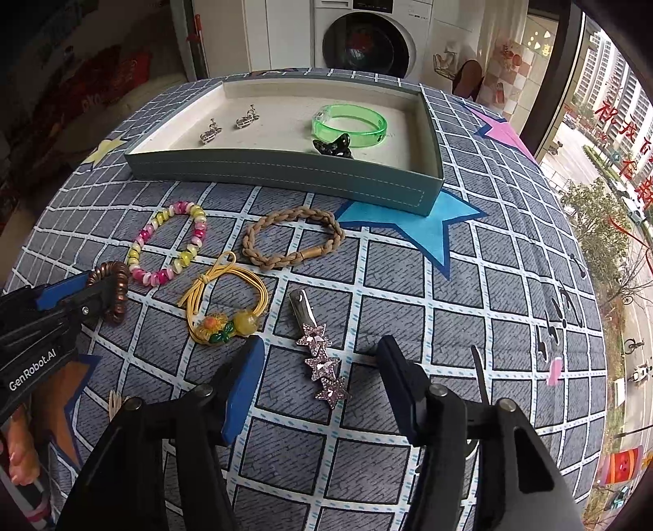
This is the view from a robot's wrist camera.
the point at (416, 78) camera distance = 0.96 meters.
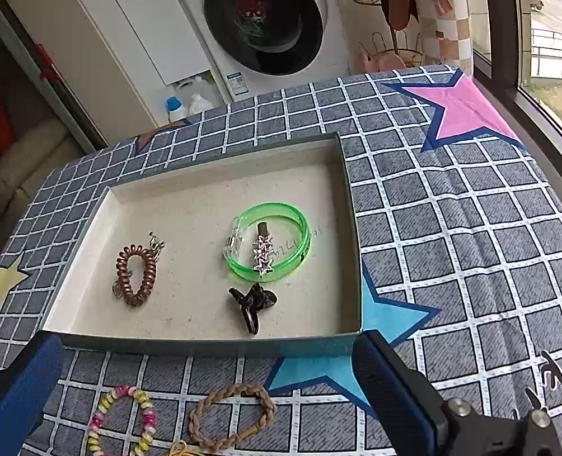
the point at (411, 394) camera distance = 0.08 meters.
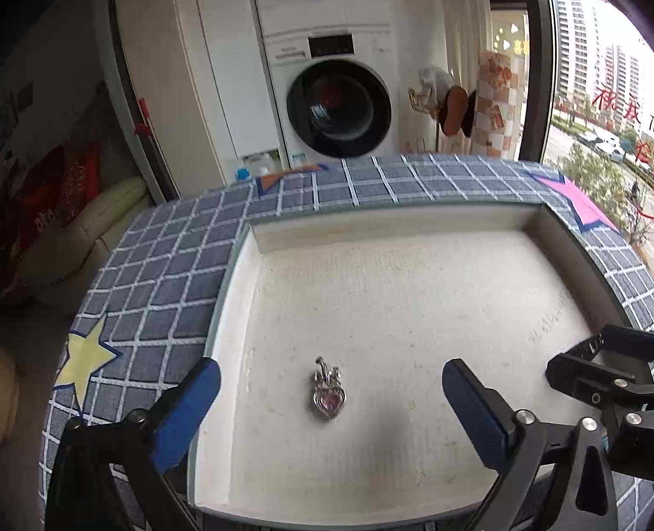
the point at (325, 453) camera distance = 0.12 meters.
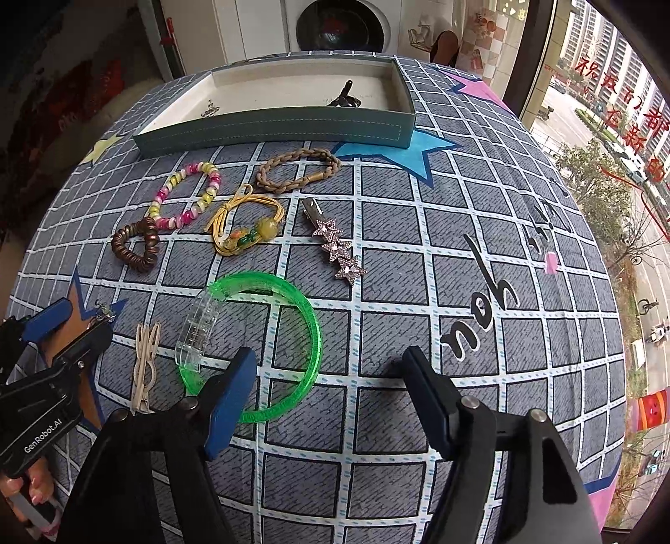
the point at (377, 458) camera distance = 0.10 meters.
